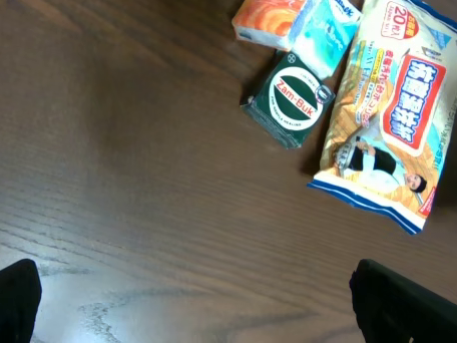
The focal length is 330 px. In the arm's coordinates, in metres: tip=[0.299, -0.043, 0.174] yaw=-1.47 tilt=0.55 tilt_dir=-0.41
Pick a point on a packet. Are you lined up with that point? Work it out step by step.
Packet: pixel (396, 105)
Going straight down, the gripper lands at: (126, 207)
Offset right in the picture: about 0.241 m
Offset up in the picture: about 0.093 m
Picture right, in the arm's axes = (cos(yaw), sin(yaw)) = (cos(-1.47), sin(-1.47)) = (0.101, -0.995)
Picture up, in the arm's axes = (-sin(yaw), cos(yaw)) = (0.995, 0.101)
Move = offset right * picture right + offset up * picture up = 0.241 * (0.101, -0.995) + 0.093 * (0.995, 0.101) = (0.117, -0.230) m
New position = tip + move = (0.299, -0.043) + (0.117, -0.230) = (0.416, -0.273) m
Distance to move = sqrt(0.117^2 + (-0.230)^2) = 0.258 m
Lined up (within 0.02 m)? 0.258 >= 0.02, so no
